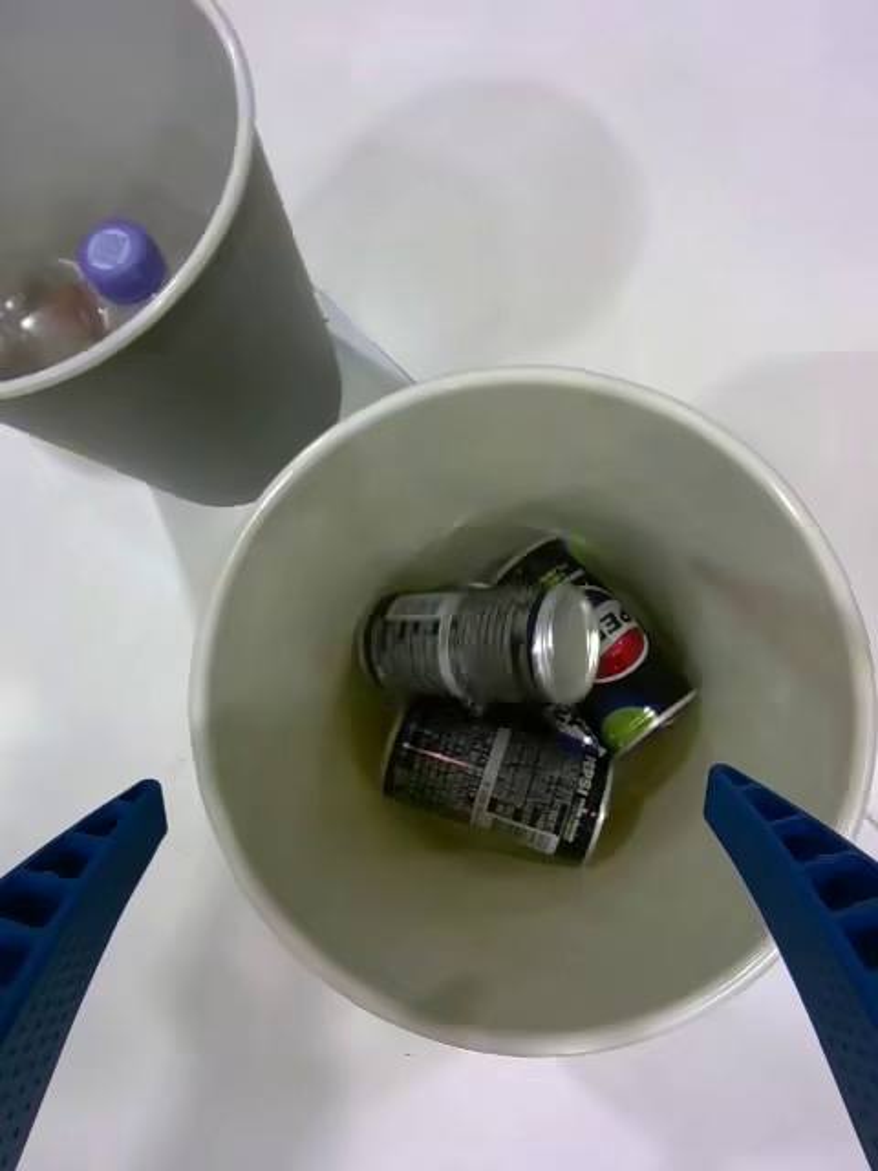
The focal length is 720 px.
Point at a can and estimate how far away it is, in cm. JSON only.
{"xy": [540, 791], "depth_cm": 32.8}
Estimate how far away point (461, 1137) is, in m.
0.40
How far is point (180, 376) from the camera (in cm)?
29.3
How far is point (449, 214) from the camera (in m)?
0.50
